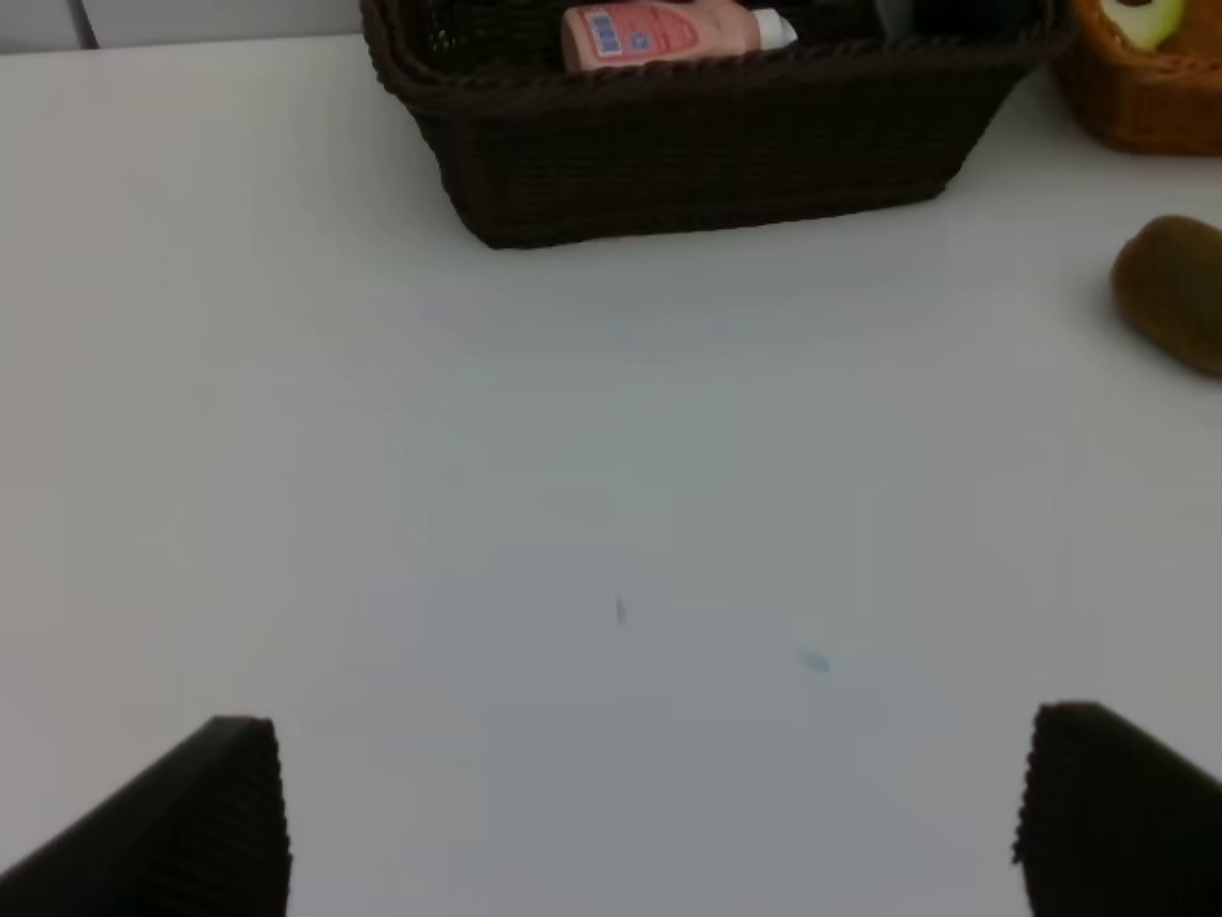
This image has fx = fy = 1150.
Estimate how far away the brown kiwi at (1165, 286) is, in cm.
49.9
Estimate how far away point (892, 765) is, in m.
0.392
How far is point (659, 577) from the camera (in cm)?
43.7
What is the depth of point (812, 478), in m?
0.470
